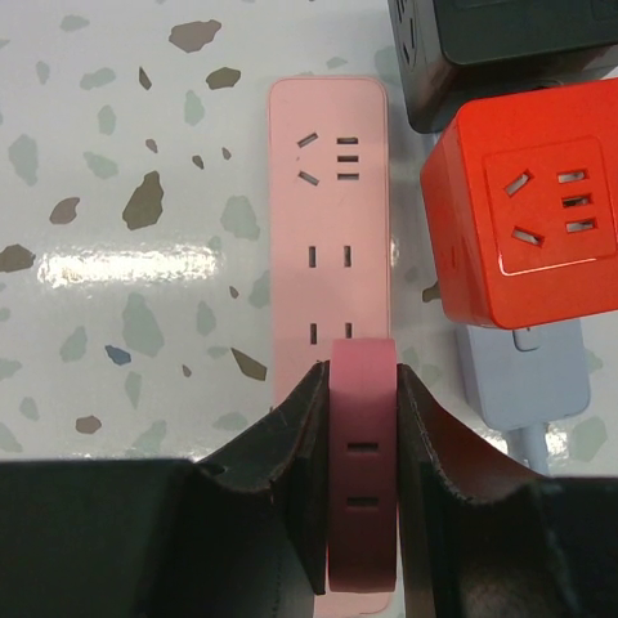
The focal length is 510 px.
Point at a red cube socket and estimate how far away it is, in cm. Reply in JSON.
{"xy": [559, 193], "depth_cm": 12.7}
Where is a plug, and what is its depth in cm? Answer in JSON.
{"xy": [465, 50], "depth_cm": 12.5}
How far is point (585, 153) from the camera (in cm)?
12.7
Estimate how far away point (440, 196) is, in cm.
15.6
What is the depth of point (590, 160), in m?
0.127
